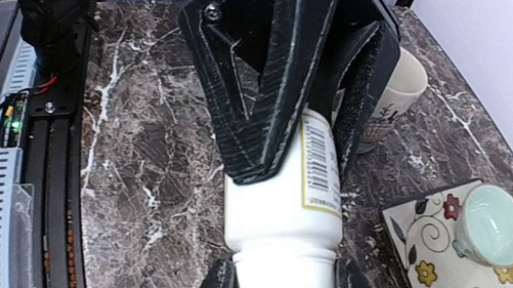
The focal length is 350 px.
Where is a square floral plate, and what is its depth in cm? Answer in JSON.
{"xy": [432, 270], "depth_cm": 37.6}
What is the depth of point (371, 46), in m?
0.136
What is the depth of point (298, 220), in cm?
8.3
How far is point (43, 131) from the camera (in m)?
0.376
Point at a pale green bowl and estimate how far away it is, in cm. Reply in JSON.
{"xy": [492, 227], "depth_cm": 39.9}
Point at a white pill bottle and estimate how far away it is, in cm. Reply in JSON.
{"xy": [272, 218], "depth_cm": 8.4}
